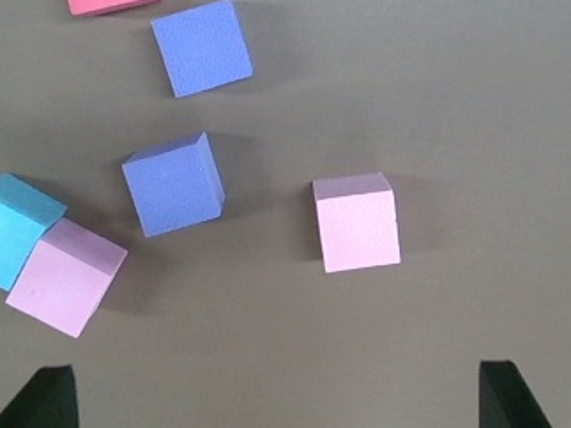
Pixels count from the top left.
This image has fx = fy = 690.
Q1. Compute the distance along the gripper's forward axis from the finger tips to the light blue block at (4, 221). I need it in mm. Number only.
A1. 358

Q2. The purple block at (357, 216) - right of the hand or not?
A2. yes

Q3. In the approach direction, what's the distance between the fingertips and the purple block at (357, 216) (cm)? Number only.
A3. 36.7

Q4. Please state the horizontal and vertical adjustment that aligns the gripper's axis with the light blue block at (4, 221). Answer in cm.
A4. left by 23.2, then down by 5.5

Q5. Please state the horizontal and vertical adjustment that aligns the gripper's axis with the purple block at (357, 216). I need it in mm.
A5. right by 40, then down by 53

